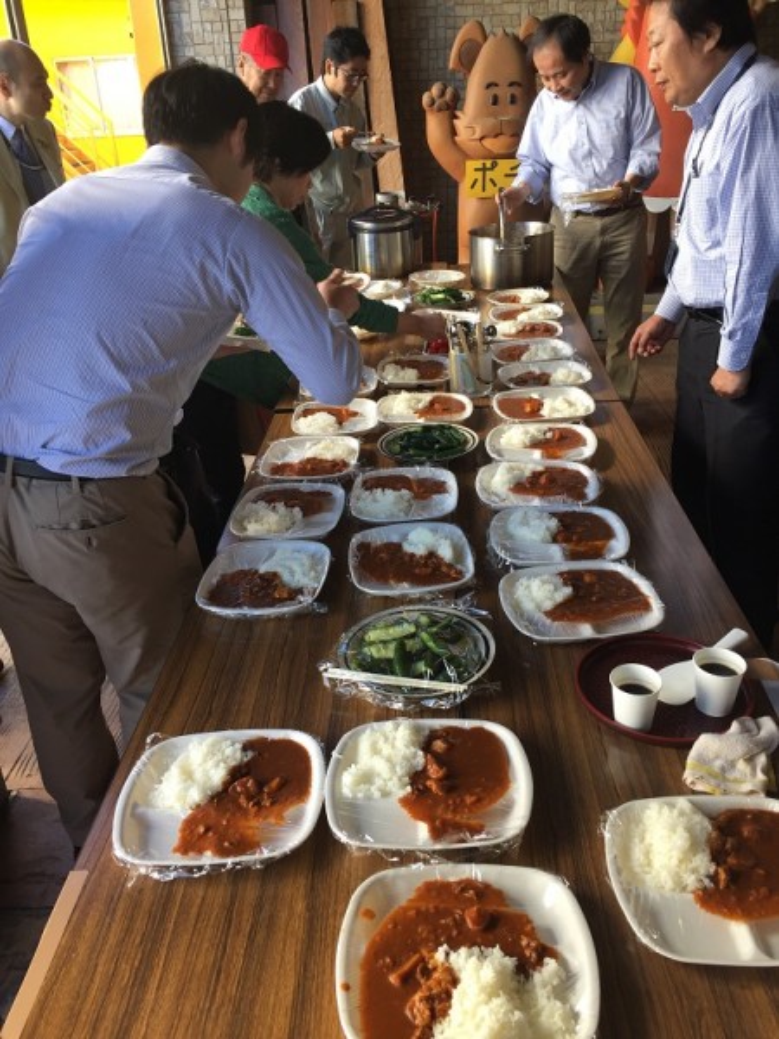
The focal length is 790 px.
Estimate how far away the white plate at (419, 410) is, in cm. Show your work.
Edges: (377, 408), (473, 406)
Actual span ≈ 33.2 cm
Span in the image = √((473 - 377)² + (408 - 406)²) = 96 px
Depth = focal length · actual span / span in the image = 790 · 33.2 / 96 = 273.2 cm
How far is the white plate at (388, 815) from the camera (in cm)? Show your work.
Edges: (323, 791), (534, 790)
Actual span ≈ 31.5 cm
Span in the image = √((534 - 323)² + (791 - 790)²) = 211 px
Depth = focal length · actual span / span in the image = 790 · 31.5 / 211 = 117.9 cm
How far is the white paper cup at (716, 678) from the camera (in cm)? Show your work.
Edges: (717, 646), (717, 718)
Actual span ≈ 12.3 cm
Span in the image = 718 - 646 = 72 px
Depth = focal length · actual span / span in the image = 790 · 12.3 / 72 = 135.0 cm
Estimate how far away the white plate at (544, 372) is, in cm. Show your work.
Edges: (497, 375), (591, 372)
Actual span ≈ 35.4 cm
Span in the image = √((591 - 497)² + (375 - 372)²) = 94 px
Depth = focal length · actual span / span in the image = 790 · 35.4 / 94 = 297.5 cm
